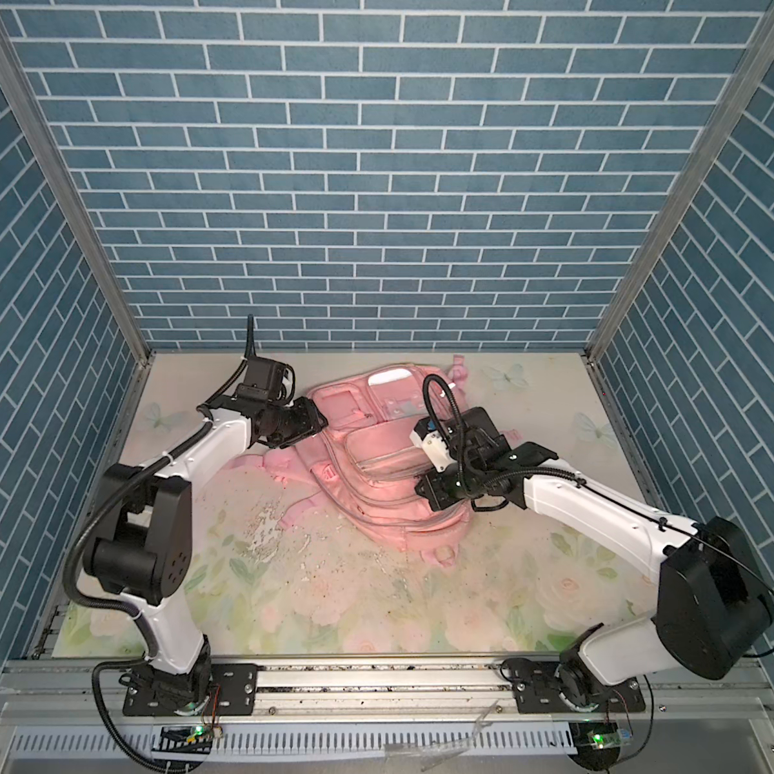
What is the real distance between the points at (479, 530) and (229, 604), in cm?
48.8
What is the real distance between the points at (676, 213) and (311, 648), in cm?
109.0
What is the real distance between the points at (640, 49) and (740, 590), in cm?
81.1
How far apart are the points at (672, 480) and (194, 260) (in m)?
1.127
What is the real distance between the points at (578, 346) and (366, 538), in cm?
79.3
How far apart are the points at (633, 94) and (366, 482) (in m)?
0.819
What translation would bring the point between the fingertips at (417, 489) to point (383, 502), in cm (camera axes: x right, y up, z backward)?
-6.2, -2.4, -0.3
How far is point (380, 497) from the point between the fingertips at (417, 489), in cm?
6.9
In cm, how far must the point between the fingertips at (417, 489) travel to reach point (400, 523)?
6.9
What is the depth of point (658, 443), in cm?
103.4
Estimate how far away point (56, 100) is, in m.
0.816
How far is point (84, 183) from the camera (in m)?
0.925
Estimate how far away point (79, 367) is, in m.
0.984
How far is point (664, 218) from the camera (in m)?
0.968
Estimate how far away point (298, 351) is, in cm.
127.0
